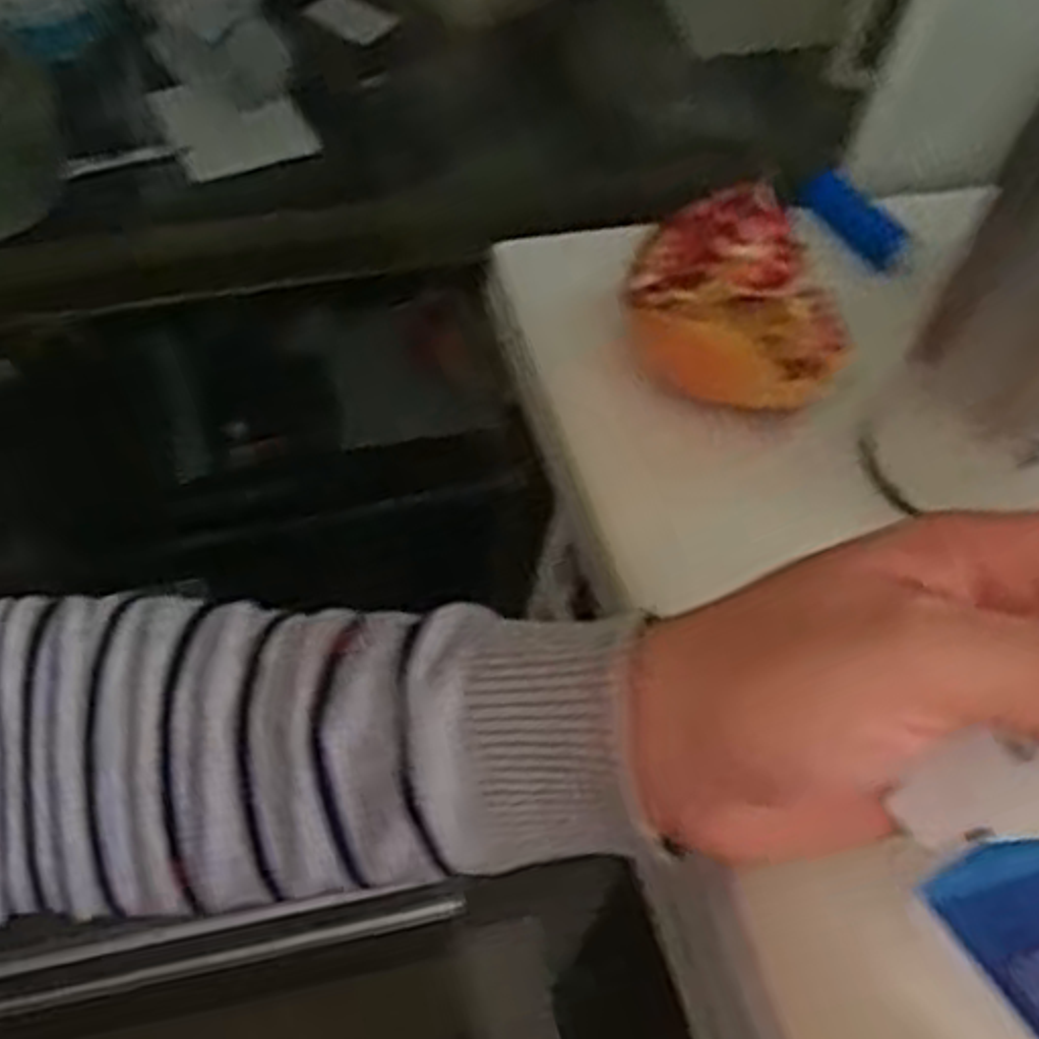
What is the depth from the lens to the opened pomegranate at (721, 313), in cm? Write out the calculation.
Opposite edges: (742, 184), (742, 414)
Real size parallel to the image plane ~ 7.1 cm
Size in the image = 414 - 184 = 230 px
Focal length ~ 1240 px
Depth = focal length * real size / size in the image = 1240 * 7.1 / 230 = 38.3 cm
